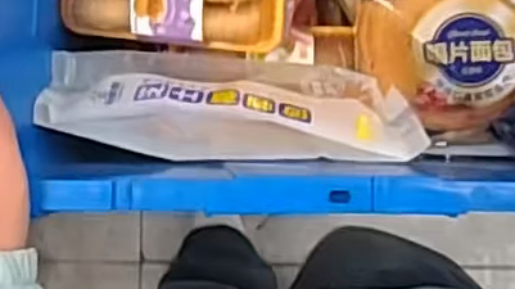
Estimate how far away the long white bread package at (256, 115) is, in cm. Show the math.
Edges: (32, 112), (418, 117)
Actual span ≈ 25.5 cm
Span in pixels = √((418 - 32)² + (117 - 112)²) = 386 px
Focal length ≈ 840 px
Depth = focal length × actual span / span in pixels = 840 × 25.5 / 386 = 55.5 cm
